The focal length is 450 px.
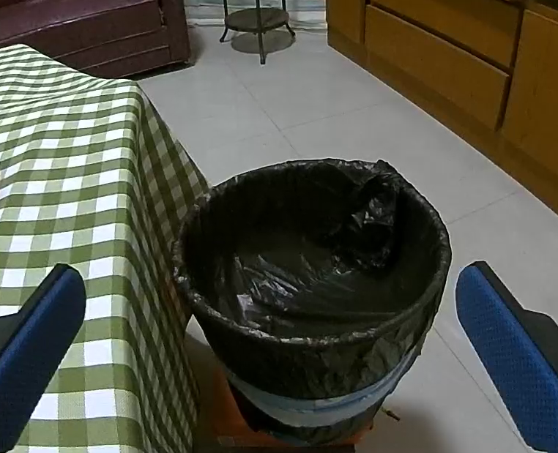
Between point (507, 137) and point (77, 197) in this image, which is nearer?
point (77, 197)

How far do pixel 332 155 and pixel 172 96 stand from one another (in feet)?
2.28

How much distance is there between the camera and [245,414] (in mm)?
448

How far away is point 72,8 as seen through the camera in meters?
1.51

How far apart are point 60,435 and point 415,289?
0.30m

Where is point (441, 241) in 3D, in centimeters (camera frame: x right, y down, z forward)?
(13.0, 1.6, 34.8)

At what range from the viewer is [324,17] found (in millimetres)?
1935

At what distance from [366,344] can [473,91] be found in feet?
3.58

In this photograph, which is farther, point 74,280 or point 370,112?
point 370,112

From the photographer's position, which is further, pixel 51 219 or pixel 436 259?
pixel 436 259

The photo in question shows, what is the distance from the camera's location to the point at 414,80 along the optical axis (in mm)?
1417

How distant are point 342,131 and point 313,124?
98mm

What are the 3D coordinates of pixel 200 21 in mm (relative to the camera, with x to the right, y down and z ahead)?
(-410, -1044, 2131)

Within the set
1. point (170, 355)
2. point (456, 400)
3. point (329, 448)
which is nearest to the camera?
point (170, 355)

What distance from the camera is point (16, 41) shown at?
1.38 meters

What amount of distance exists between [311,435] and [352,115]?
46.94 inches

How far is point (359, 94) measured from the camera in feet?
5.05

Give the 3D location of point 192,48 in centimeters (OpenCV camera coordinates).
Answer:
(-39.8, -80.6, 193.0)

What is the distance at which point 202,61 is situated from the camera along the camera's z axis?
71.87 inches

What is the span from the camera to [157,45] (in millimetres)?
1657

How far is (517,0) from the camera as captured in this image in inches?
34.18

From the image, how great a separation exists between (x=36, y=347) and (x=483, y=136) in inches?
52.15

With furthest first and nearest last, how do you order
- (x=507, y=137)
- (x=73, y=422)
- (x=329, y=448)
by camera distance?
(x=507, y=137)
(x=329, y=448)
(x=73, y=422)
